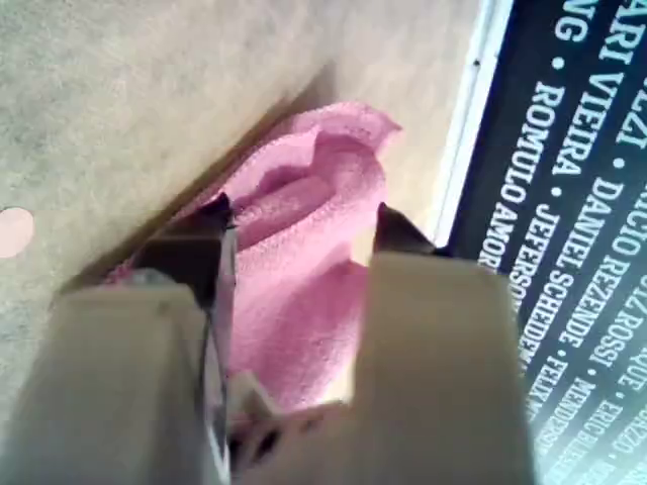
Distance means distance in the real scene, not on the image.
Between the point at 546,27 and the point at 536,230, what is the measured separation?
23.7 cm

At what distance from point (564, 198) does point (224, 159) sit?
19.91 inches

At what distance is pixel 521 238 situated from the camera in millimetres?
636

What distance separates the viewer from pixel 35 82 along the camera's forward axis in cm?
10.6

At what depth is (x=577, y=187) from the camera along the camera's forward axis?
560 mm

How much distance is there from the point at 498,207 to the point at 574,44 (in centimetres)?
20.3

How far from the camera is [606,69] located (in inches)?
18.67

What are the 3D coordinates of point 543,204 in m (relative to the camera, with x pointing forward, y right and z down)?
(0.593, 0.268, -0.052)

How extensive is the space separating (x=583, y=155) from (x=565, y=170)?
2.4 cm

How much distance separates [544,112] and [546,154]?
4.8 cm

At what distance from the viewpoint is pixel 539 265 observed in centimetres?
64.7

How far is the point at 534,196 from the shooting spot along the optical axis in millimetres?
592

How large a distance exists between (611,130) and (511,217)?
14.8 centimetres

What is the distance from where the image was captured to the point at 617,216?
0.56 m

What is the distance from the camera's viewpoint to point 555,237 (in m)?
0.61

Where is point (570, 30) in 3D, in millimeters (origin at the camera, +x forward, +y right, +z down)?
(462, 234, -193)

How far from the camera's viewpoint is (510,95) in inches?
20.59

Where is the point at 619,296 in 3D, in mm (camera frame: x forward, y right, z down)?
(615, 368, 53)
